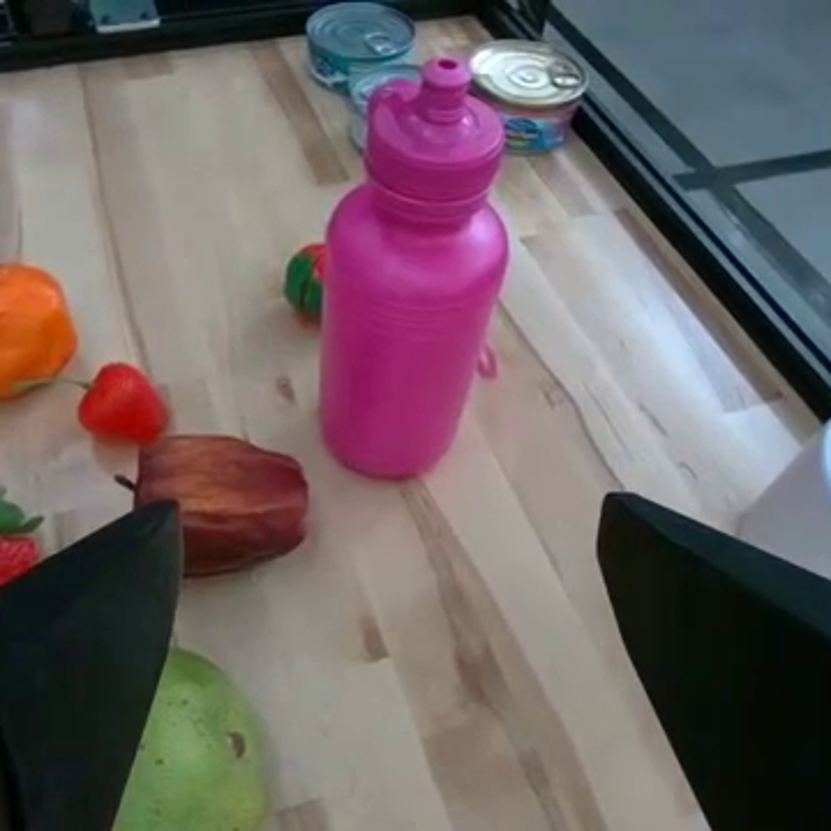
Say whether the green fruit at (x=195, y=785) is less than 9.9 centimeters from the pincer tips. nope
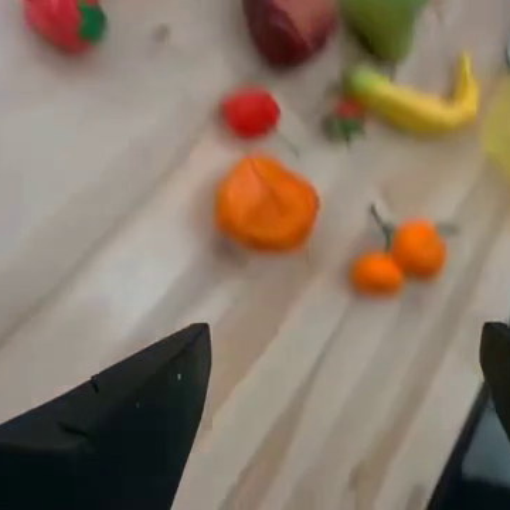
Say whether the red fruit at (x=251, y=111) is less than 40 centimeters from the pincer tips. yep
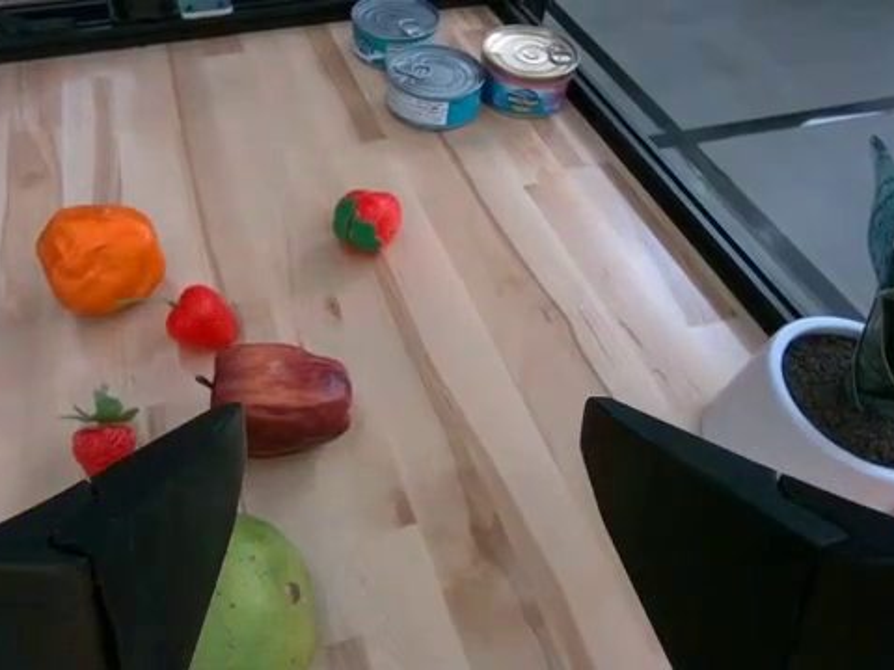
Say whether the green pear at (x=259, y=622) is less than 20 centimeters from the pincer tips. yep
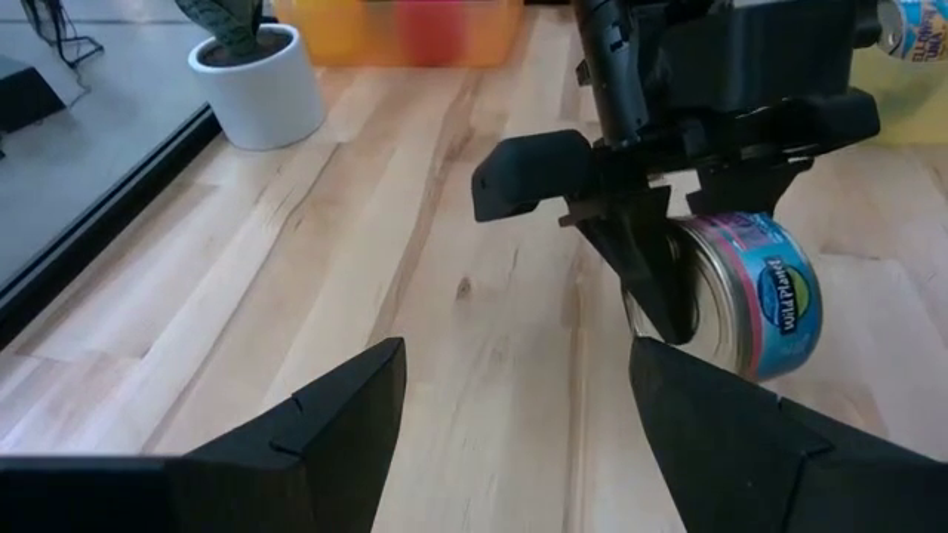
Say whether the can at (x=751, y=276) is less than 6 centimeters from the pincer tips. nope
